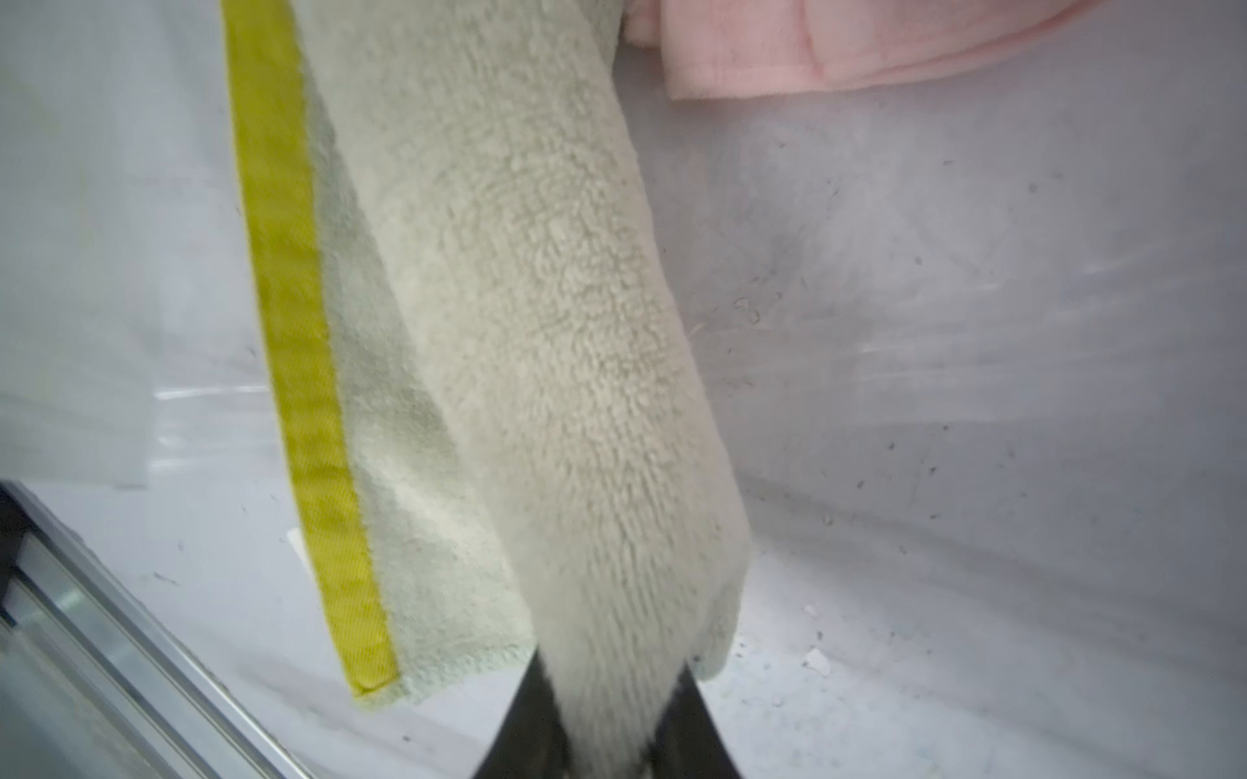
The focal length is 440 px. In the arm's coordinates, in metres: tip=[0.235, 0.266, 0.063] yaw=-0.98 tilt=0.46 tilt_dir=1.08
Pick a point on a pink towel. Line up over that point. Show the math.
Pink towel: at (738, 47)
Spot straight below the gripper: (614, 638)
Gap right in the image ≈ 0.024 m
Gap up in the image ≈ 0.133 m
Image right, in the arm's axes = (cos(yaw), sin(yaw)) = (cos(-0.98), sin(-0.98)) = (0.557, -0.830)
Image up, in the arm's axes = (-sin(yaw), cos(yaw)) = (0.830, 0.557)
Move = gap right × image right + gap up × image up = 0.024 × (0.557, -0.830) + 0.133 × (0.830, 0.557) = (0.124, 0.054) m
New position = tip + move = (0.235, 0.266) + (0.124, 0.054) = (0.359, 0.320) m
Distance to move = √(0.124² + 0.054²) = 0.135 m
Already lined up (within 0.02 m)? 0.135 ≥ 0.02, so no
